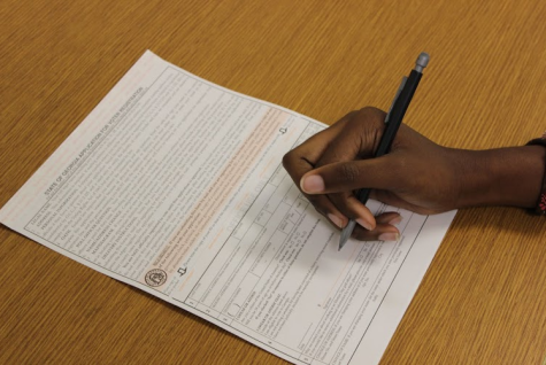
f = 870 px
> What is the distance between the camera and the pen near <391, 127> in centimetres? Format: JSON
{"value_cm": 56.8}
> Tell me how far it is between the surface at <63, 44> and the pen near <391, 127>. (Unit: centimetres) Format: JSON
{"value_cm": 27.6}
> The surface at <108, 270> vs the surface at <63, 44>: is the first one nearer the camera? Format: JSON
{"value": true}
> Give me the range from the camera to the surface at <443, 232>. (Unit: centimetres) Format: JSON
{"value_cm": 58.2}
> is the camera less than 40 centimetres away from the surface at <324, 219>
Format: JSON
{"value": false}
